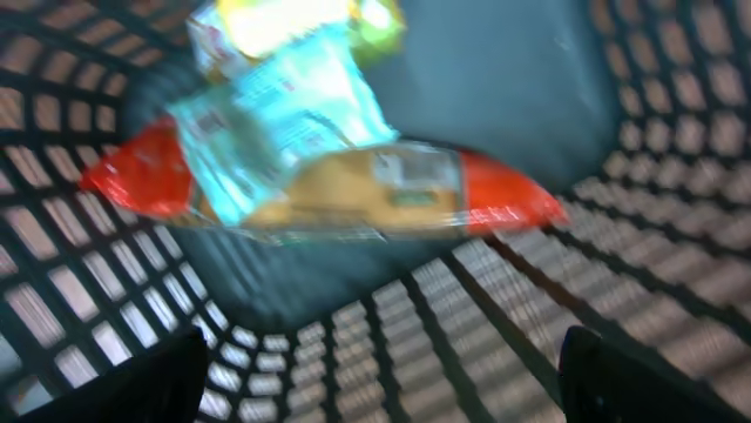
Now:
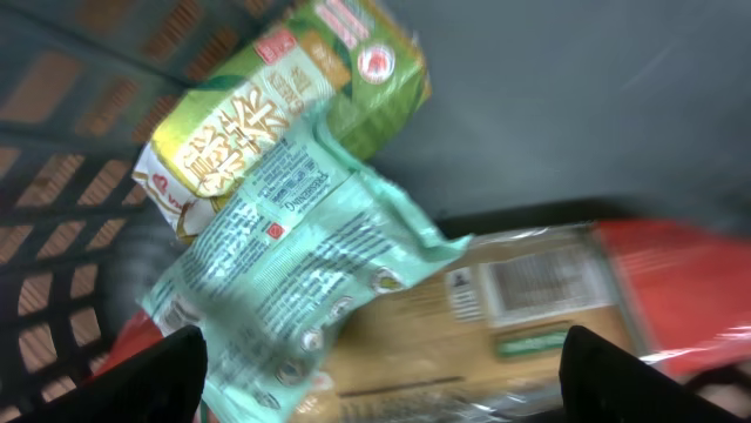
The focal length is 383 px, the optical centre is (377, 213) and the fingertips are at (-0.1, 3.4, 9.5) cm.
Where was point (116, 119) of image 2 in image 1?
out of view
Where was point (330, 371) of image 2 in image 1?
[288, 192]
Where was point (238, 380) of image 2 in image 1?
[233, 171]
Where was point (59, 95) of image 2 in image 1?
out of view
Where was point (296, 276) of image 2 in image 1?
[295, 118]
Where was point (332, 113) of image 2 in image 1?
[344, 33]
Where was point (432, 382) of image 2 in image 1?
[350, 210]
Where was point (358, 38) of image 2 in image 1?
out of view
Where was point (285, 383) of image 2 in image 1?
[263, 182]
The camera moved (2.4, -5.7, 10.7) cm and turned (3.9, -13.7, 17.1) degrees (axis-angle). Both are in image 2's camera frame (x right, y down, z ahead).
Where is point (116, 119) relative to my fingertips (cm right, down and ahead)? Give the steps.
Match in image 1: out of view, so can't triangulate
Depth by eye ~ 14.3 cm
Right of the camera ~ -9.9 cm
Down from the camera ~ -3.6 cm
From the fingertips = (right, down, depth) - fingertips = (-9.9, -3.6, 14.3) - (-0.1, 3.4, 9.5) = (-9.8, -7.0, 4.8) cm
Between the fingers? no
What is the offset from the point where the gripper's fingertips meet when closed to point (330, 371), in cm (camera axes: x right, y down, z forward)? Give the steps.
Match in image 1: (288, 192)
Lens distortion: small
Corrected for the turn = (288, 192) rotated by (-3.9, 13.7, -17.1) degrees = (381, 231)
Disparity in y = 231 - 371 = -140 px
Pixels from centre = 231 - 213 = 18 px
Depth = (focal length * move down - pixels from centre * move ahead) / disparity = (383 * (-5.7) - 18 * 10.7) / (-140) = (-2183.1 - 192.6) / (-140) = -2375.7 / (-140) = 17.0 cm
Right of the camera = (x - centre x) * depth / focal length = (330 - 377) * 17.0 / 383 = -2.1 cm
Down from the camera = (y - centre y) * depth / focal length = (371 - 213) * 17.0 / 383 = 7.0 cm
From the fingertips = (right, down, depth) - fingertips = (-2.1, 7.0, 17.0) - (-0.1, 3.4, 9.5) = (-2.0, 3.6, 7.5) cm
Between the fingers? no
